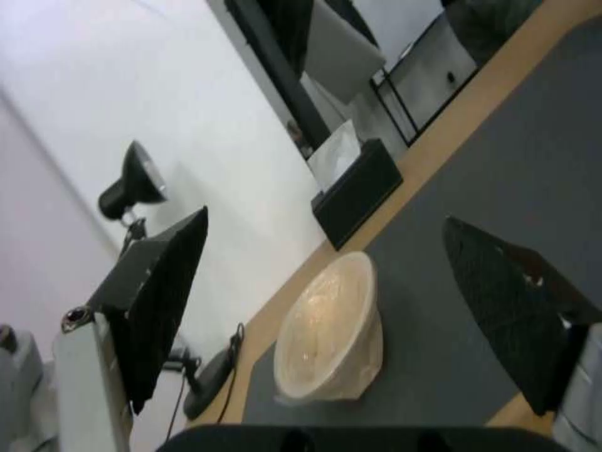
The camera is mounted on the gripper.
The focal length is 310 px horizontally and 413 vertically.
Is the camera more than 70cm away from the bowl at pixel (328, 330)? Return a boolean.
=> False
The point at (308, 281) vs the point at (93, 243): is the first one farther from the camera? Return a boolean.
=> False
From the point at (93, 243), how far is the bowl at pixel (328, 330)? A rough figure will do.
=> Approx. 77cm.
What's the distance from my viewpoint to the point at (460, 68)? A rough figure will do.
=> Approx. 272cm.
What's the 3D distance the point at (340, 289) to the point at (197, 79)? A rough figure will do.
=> Approx. 61cm.
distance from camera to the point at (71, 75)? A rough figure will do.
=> Approx. 80cm.
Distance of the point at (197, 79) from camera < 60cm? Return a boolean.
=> False
